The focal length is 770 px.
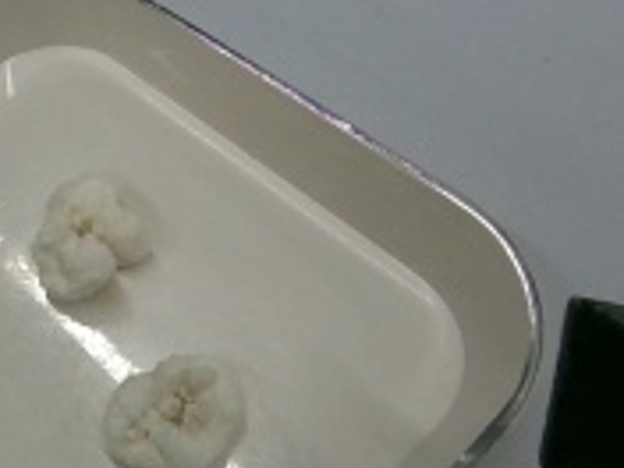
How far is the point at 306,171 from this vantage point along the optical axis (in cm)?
16.3

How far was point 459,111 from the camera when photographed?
0.602ft

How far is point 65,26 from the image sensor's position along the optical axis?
18.6 centimetres

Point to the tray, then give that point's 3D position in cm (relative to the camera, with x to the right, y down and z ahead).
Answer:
(483, 281), at (2.9, 0.9, 14.3)

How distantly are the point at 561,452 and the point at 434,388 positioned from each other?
0.047 meters

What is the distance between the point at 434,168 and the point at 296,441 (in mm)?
69

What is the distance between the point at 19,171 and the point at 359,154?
7.6 centimetres

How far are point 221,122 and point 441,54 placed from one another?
0.184 feet

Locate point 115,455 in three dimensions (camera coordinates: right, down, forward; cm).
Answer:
(-3.4, 3.9, 13.0)

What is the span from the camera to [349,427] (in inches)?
5.41

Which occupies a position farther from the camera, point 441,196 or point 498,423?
point 441,196

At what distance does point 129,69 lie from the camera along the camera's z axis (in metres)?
0.184

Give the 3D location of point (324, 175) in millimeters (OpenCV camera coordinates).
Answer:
(2, -12, 160)

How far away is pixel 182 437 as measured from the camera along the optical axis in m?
0.126

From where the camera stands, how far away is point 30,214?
0.160m

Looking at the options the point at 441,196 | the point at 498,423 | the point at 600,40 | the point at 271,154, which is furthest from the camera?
the point at 600,40

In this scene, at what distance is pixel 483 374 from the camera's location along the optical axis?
137mm

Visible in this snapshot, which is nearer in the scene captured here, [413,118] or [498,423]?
[498,423]
